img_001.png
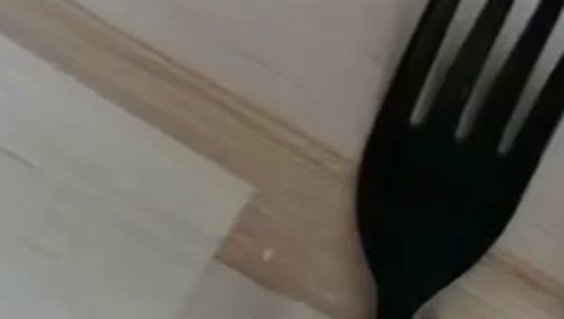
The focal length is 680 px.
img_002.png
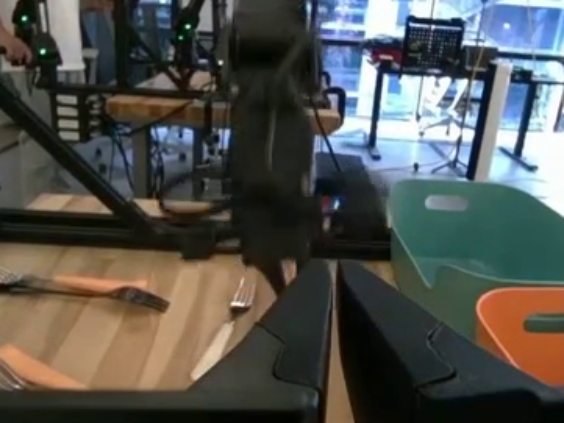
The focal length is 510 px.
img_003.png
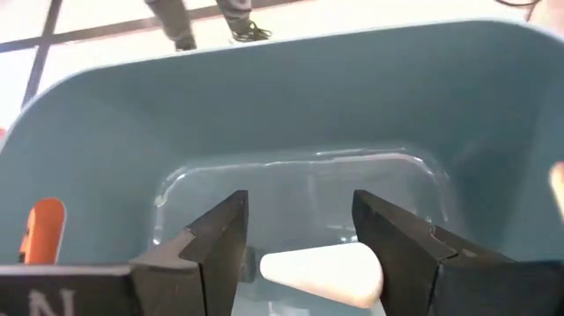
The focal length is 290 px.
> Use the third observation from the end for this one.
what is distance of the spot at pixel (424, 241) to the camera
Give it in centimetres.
9.7
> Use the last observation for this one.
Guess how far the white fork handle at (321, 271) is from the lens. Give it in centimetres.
8.5
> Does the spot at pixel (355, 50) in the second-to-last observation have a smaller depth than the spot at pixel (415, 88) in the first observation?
no
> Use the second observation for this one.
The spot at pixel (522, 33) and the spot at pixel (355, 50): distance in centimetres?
144.5
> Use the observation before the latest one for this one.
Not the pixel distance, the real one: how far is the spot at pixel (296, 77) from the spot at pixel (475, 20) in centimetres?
444.1
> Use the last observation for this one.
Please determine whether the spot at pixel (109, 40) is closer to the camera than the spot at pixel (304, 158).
no
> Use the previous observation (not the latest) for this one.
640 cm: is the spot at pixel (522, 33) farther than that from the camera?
no
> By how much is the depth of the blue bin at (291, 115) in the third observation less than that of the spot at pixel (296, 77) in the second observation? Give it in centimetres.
18.1
